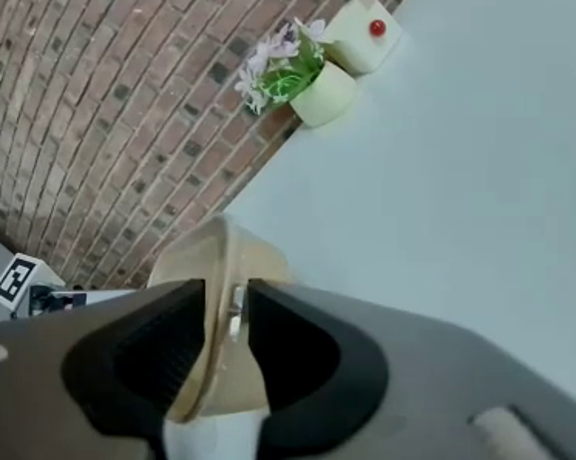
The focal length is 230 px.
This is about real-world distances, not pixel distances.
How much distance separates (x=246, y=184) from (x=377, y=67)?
40.2 cm

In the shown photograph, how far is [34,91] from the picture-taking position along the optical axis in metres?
0.301

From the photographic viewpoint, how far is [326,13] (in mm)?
393

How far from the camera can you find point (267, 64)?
1.126 ft

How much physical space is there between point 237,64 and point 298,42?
0.584 feet

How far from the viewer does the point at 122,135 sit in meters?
0.442

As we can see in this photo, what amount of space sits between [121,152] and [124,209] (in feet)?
0.581

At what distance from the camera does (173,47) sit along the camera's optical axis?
35.9cm

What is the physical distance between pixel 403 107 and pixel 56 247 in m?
1.044

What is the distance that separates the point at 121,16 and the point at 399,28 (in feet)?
1.942

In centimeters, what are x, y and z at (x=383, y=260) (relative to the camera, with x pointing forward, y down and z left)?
(22.0, 2.9, -8.7)

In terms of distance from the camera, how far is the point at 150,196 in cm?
55.6

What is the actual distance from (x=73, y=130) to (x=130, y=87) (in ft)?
0.701

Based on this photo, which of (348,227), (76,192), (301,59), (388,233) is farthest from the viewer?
(76,192)

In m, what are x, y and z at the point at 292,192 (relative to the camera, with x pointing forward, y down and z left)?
(0.396, -0.063, -0.009)

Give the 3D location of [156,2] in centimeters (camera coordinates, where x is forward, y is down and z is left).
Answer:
(28.8, -48.2, 25.7)

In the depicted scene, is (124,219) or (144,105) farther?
(124,219)

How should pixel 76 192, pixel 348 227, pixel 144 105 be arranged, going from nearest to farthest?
pixel 348 227 → pixel 144 105 → pixel 76 192

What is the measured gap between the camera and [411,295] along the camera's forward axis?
0.607ft

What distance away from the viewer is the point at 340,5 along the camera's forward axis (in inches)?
15.25

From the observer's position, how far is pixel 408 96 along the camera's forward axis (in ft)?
0.902

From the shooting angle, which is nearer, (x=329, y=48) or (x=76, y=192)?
(x=329, y=48)
